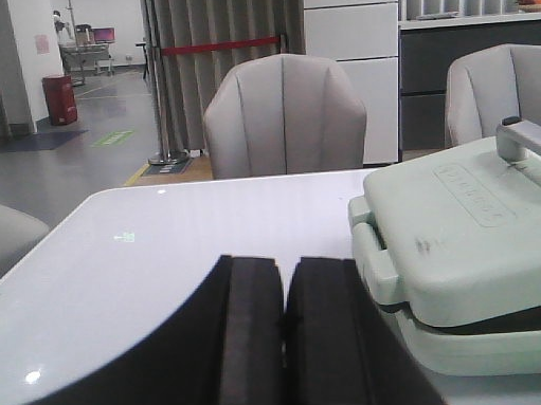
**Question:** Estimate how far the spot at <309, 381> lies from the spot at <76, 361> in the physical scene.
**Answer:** 17.9 in

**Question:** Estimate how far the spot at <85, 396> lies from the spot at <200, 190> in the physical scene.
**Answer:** 34.1 in

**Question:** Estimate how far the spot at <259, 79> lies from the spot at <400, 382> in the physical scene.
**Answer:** 64.0 in

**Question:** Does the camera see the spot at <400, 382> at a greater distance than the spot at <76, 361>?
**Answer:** No

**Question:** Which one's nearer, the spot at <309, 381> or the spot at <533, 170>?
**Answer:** The spot at <309, 381>

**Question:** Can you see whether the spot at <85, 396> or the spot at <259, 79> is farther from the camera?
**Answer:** The spot at <259, 79>

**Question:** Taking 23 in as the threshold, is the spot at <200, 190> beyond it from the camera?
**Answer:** Yes

